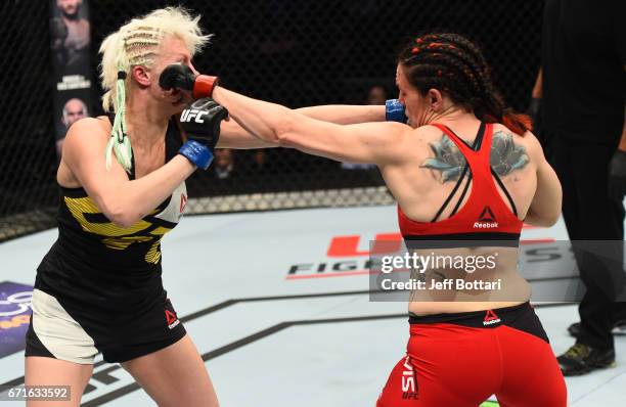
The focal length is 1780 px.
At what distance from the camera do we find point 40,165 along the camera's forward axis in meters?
12.7

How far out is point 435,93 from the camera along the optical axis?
4113 millimetres

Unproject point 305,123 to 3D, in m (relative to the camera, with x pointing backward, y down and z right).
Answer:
(-4.20, -0.19, -0.02)

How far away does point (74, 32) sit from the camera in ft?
38.8

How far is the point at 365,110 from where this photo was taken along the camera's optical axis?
527 centimetres

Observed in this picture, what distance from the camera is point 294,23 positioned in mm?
13719

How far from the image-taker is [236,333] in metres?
8.10

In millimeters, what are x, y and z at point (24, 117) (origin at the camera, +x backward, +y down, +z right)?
(-12445, -605, -2021)

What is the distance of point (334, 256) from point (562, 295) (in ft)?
6.61

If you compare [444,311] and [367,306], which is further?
[367,306]

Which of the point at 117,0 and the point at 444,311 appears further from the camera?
the point at 117,0

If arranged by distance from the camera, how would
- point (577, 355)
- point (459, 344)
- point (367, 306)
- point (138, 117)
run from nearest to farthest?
point (459, 344)
point (138, 117)
point (577, 355)
point (367, 306)

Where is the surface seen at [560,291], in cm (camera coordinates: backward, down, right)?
(-891, 44, 124)

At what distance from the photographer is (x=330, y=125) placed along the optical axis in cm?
419

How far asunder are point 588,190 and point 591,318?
49 centimetres

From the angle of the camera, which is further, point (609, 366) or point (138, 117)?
point (609, 366)

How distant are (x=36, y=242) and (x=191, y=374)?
6.80m

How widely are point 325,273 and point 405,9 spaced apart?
4.72 meters

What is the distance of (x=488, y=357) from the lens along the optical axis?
4.00 metres

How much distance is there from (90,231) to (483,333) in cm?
122

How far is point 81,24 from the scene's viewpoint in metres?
11.8

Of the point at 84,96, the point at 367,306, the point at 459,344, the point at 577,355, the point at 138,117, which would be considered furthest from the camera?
the point at 84,96

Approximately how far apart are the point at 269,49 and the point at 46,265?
354 inches
